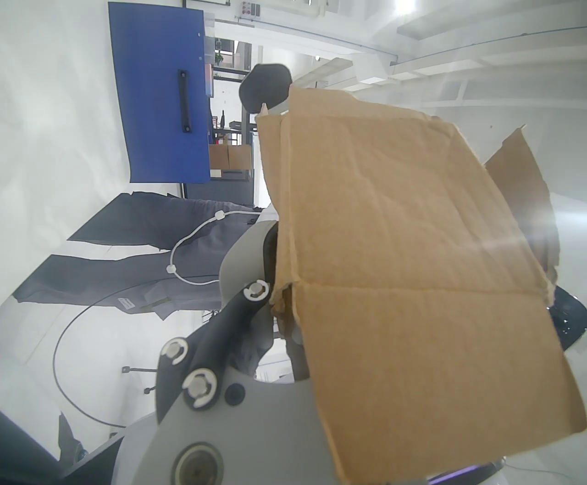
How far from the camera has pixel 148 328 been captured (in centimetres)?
237.8

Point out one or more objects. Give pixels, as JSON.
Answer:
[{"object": "carton panel", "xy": [403, 239]}]

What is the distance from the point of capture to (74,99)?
0.290 metres

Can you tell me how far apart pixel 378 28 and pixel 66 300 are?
8161 millimetres

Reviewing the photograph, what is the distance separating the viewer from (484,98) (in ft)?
15.967

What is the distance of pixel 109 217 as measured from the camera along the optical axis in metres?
0.770

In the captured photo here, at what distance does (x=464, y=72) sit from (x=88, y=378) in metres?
8.324

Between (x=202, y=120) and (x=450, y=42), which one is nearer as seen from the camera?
(x=202, y=120)

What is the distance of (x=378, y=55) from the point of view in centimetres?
614.5

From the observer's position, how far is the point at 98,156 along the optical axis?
14.29 inches

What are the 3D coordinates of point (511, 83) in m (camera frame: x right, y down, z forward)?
(5.041, -3.529, 4.309)

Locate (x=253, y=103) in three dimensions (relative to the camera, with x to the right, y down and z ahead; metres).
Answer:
(-0.034, -0.148, 0.229)

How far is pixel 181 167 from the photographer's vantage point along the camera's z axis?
598 millimetres

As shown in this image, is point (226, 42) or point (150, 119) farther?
point (226, 42)

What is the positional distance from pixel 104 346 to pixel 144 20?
192.2cm

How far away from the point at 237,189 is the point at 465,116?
645.1 centimetres

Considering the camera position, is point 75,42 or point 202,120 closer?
point 75,42

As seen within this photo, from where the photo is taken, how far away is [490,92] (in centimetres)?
473.6
